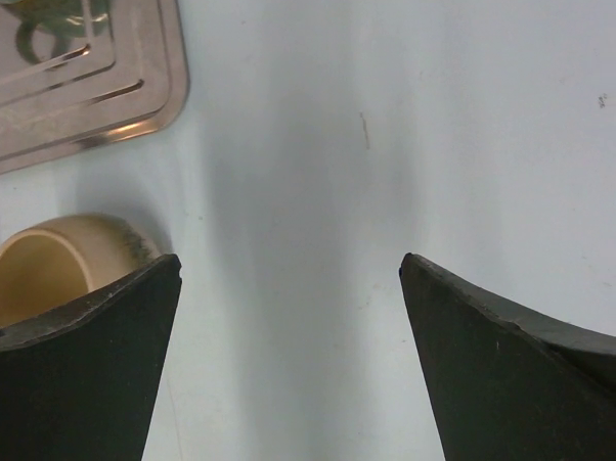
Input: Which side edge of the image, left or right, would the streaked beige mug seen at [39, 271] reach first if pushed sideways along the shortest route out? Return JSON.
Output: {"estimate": "left"}
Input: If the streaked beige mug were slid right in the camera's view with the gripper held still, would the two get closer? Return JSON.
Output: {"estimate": "yes"}
